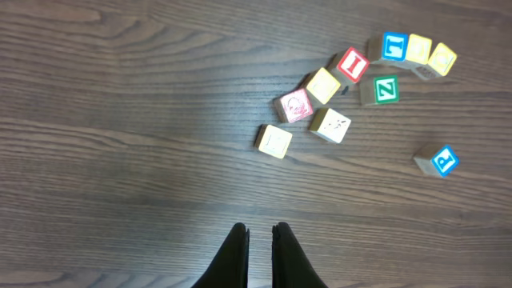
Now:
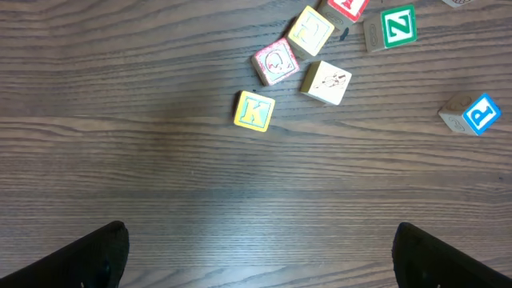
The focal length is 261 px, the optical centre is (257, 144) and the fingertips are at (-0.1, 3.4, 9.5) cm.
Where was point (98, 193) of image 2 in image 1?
[130, 199]
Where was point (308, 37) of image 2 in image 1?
[320, 89]
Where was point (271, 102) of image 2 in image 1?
[289, 135]
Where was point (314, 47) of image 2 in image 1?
[324, 97]
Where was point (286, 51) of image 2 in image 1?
[303, 98]
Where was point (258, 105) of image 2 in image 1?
[278, 137]
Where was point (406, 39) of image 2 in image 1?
[391, 99]
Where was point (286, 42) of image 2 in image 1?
[303, 91]
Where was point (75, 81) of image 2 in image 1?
[131, 102]
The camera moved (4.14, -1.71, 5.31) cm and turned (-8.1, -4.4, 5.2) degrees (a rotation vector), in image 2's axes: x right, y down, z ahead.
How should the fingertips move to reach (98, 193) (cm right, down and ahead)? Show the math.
Same point in image 1: (130, 199)
Lens distortion: small
With the camera's turn undone = (130, 199) rotated by (8.1, 4.4, -5.2) degrees = (160, 170)
Disparity in x = 160 - 98 = 62 px
Pixels from centre = 160 - 257 = -97 px
Depth = (focal length × move right - pixels from centre × move ahead) / disparity = (261 × 4.14 - (-97) × 5.31) / 62 = (1080.54 - (-515.07)) / 62 = 1595.61 / 62 = 25.7 cm
Right of the camera ≈ -15.8 cm
Down from the camera ≈ 4.9 cm
From the fingertips = (right, down, depth) - fingertips = (-15.8, 4.9, 25.7) - (-0.1, 3.4, 9.5) = (-15.7, 1.5, 16.2) cm
Between the fingers? no
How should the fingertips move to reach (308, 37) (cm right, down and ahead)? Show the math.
Same point in image 1: (320, 89)
Lens distortion: small
With the camera's turn undone = (320, 89) rotated by (8.1, 4.4, -5.2) degrees = (338, 40)
Disparity in x = 338 - 308 = 30 px
Pixels from centre = 338 - 257 = 81 px
Depth = (focal length × move right - pixels from centre × move ahead) / disparity = (261 × 4.14 - 81 × 5.31) / 30 = (1080.54 - 430.11) / 30 = 650.43 / 30 = 21.7 cm
Right of the camera = (x - centre x) × depth / focal length = (308 - 257) × 21.7 / 261 = 4.2 cm
Down from the camera = (y - centre y) × depth / focal length = (37 - 144) × 21.7 / 261 = -8.9 cm
From the fingertips = (right, down, depth) - fingertips = (4.2, -8.9, 21.7) - (-0.1, 3.4, 9.5) = (4.3, -12.3, 12.2) cm
Between the fingers? no
